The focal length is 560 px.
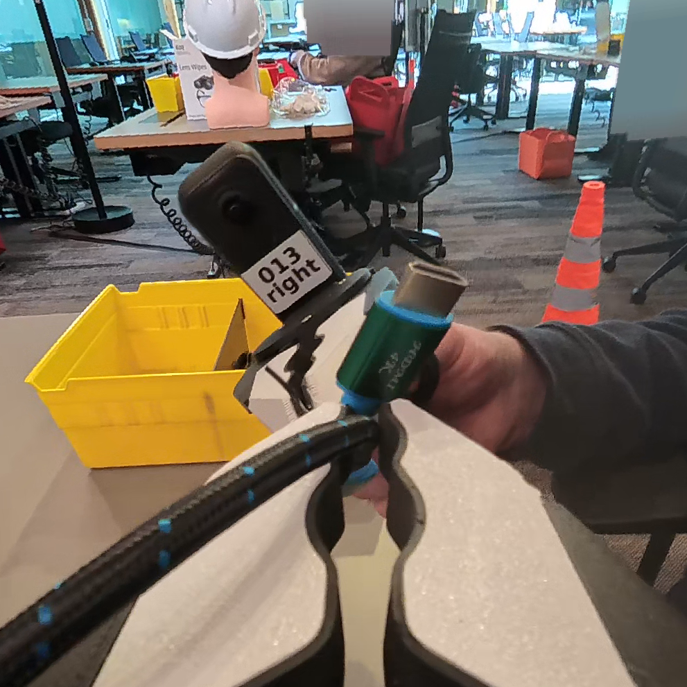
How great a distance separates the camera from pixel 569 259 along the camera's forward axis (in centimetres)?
140.9

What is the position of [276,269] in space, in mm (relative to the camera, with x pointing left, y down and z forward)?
(33, -33, 303)

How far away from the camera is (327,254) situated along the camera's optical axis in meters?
0.31

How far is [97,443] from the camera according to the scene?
0.50 m

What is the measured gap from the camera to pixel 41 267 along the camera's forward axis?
3.28m

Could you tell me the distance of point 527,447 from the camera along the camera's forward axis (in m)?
0.33

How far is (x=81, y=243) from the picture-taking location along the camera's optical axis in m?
3.63

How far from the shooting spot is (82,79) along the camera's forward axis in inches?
186.27

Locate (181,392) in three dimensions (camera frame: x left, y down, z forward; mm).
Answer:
(134, 47, 473)

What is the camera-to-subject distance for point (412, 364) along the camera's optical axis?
12.8 cm

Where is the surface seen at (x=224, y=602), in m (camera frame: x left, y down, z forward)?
(0.016, 0.036, 0.071)

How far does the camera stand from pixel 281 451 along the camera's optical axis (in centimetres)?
9.0
